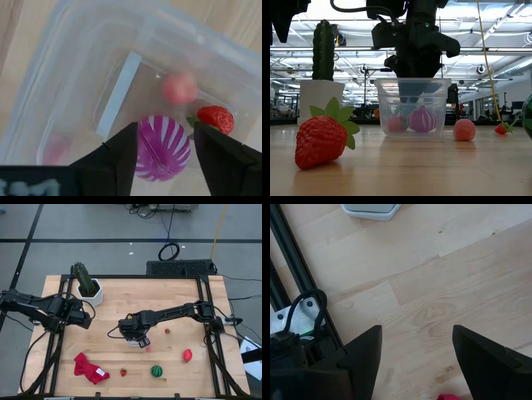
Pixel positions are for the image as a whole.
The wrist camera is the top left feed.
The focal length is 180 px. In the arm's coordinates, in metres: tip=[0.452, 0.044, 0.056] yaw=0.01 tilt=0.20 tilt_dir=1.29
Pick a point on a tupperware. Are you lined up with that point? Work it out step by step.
Tupperware: at (71, 71)
Spot straight below the gripper: (160, 117)
Gap right in the picture: about -0.075 m
Gap up in the picture: about 0.034 m
Picture right, in the arm's axes = (cos(yaw), sin(yaw)) = (cos(0.01), sin(0.01)) = (1.000, 0.010)
Picture up, in the arm's axes = (-sin(yaw), cos(yaw)) = (-0.010, 1.000)
Move = gap right * picture right + gap up * picture up = -0.075 * (1.000, 0.010) + 0.034 * (-0.010, 1.000) = (-0.075, 0.033) m
New position = tip + move = (0.452, 0.044) + (-0.075, 0.033) = (0.377, 0.077) m
Distance to move = sqrt((-0.075)^2 + 0.033^2) = 0.082 m
Lined up (within 0.02 m)? 0.082 >= 0.02, so no
